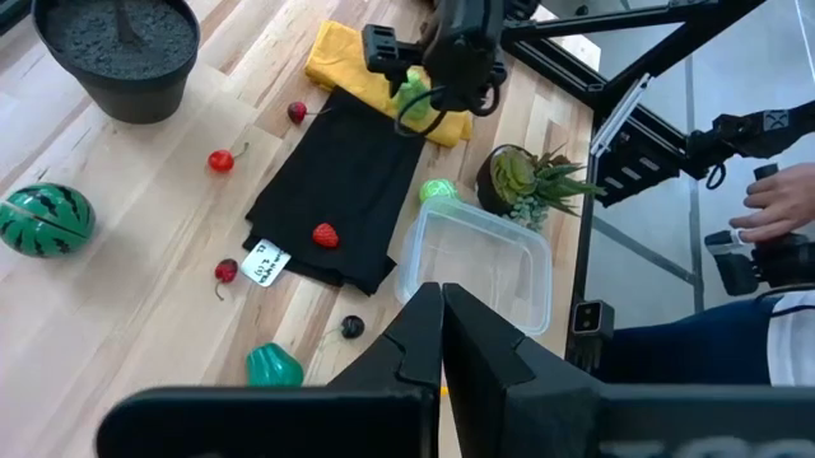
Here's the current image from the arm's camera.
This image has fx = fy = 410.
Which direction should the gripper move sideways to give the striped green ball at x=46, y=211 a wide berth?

Right

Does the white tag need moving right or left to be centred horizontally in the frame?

Right

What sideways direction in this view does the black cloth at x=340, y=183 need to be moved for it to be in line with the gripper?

Right

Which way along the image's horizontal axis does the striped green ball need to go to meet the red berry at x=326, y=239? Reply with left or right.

Right

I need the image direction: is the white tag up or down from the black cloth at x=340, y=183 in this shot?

Down

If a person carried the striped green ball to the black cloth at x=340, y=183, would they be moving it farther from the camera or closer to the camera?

Farther

